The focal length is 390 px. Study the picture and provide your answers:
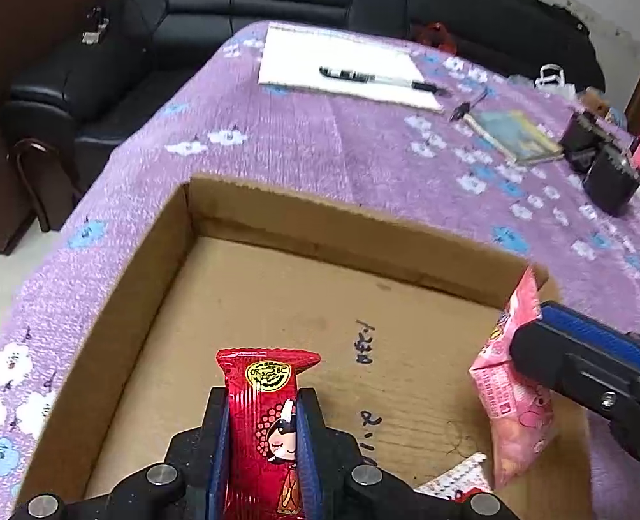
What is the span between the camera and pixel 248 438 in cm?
9.9

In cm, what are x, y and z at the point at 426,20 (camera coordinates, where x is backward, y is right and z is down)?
(-112.1, 38.8, -81.1)

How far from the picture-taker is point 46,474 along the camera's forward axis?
0.092m

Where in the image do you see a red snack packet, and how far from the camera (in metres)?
(266,450), 0.097 metres

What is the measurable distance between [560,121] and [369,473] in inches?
22.10

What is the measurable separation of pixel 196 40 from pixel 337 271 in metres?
1.231

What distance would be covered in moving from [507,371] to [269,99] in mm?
292

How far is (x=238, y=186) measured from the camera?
0.603 ft

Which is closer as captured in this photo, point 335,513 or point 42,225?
point 335,513

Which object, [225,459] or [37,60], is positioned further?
[37,60]

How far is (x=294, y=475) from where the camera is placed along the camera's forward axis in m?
0.095

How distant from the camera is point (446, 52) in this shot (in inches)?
36.84

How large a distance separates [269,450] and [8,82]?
4.163 ft

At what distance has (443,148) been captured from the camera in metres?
0.325

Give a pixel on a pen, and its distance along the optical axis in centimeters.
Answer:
[387, 81], 39.5 centimeters

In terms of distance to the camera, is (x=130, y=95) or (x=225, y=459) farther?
(x=130, y=95)

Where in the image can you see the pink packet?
(514, 399)

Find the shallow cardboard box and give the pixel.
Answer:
(202, 214)

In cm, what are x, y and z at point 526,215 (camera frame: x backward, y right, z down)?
(-28.5, 16.9, -3.9)

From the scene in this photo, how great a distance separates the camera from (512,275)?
0.635 feet

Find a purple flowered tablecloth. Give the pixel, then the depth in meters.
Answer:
[329, 143], 0.288 meters

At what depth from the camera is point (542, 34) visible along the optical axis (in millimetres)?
1109
